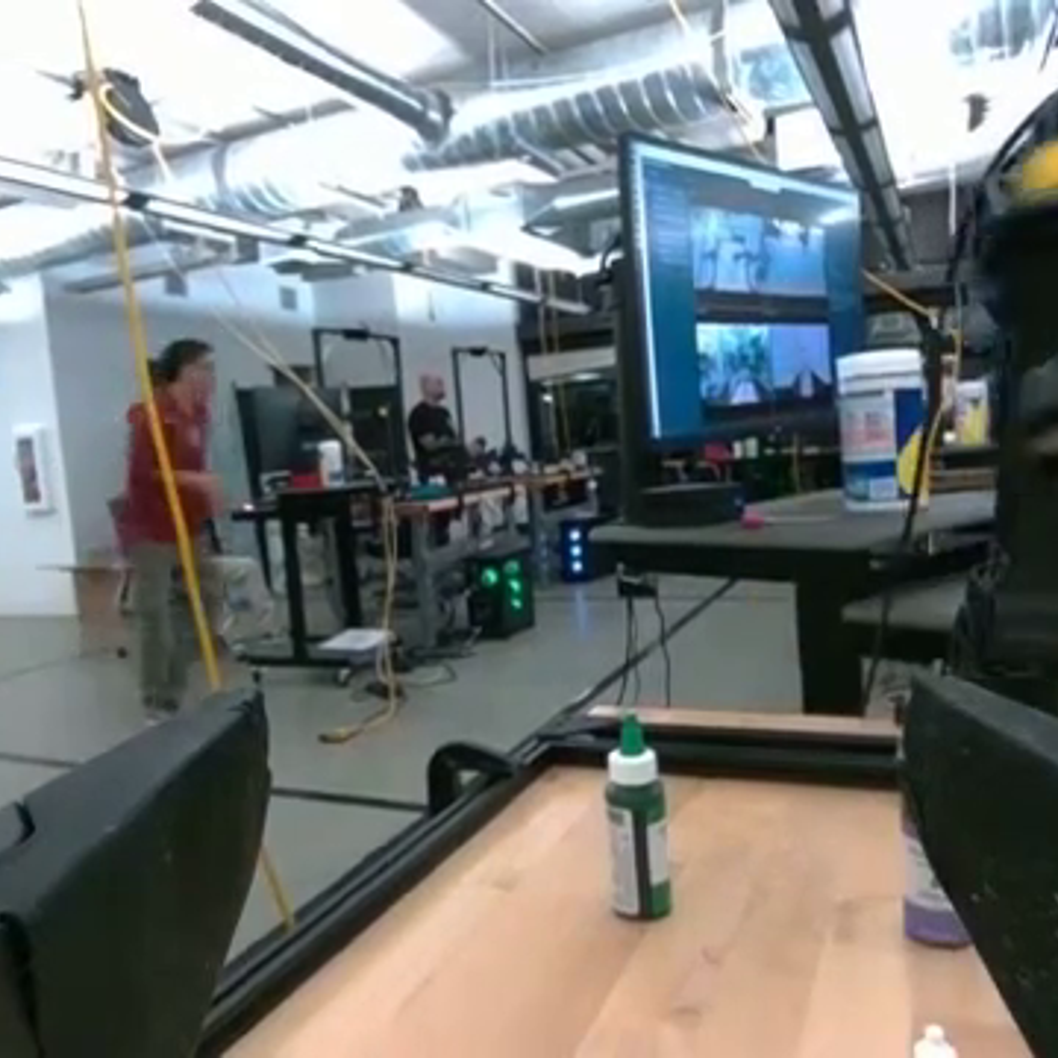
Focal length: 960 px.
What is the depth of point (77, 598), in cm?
598.8
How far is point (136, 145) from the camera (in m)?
4.864
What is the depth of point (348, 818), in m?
2.901
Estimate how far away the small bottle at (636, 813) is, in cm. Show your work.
Physical span ≈ 11.7 cm
Edge pixels: (631, 715), (643, 917)
Span in the image = sqrt((643 - 631)^2 + (917 - 715)^2) = 202 px
Depth = focal length * physical span / span in the image = 960 * 11.7 / 202 = 55.6 cm
